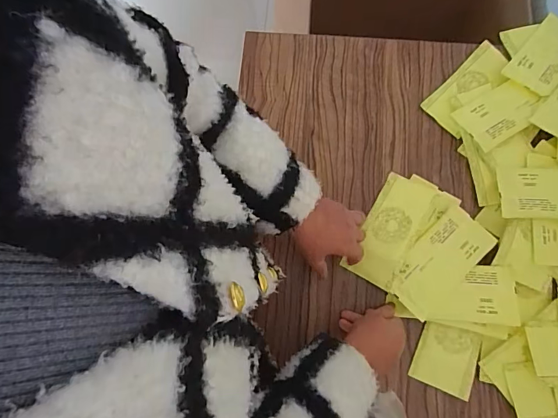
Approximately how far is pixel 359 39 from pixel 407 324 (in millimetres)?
499

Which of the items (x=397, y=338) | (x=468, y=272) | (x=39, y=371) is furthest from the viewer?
(x=468, y=272)

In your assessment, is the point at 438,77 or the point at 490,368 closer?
the point at 490,368

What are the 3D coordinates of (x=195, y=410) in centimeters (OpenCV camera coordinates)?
(-4.5, 11.1, 21.7)

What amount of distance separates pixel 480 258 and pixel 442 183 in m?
0.135

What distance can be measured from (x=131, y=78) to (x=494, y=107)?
60.8 cm

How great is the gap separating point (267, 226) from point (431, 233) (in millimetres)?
275

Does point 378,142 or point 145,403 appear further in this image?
point 378,142

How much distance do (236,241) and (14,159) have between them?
0.606ft

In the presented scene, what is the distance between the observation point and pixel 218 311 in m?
0.250

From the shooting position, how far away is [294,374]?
0.419 m

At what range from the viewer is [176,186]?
23.7cm

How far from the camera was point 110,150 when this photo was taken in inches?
7.44

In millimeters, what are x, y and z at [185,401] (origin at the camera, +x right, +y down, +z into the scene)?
(-51, 105, 214)

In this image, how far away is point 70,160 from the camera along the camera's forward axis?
0.171m

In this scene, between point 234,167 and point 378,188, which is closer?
point 234,167

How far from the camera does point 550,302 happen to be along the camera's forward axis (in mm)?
554

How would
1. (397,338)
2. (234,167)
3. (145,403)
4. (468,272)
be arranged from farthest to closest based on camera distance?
(468,272) > (397,338) > (234,167) > (145,403)

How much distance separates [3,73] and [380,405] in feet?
1.640

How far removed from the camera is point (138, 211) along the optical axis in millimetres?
213

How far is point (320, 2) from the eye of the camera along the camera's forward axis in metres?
1.227

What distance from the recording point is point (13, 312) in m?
0.164

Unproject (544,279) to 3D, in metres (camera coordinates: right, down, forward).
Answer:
(0.397, 0.105, 0.555)
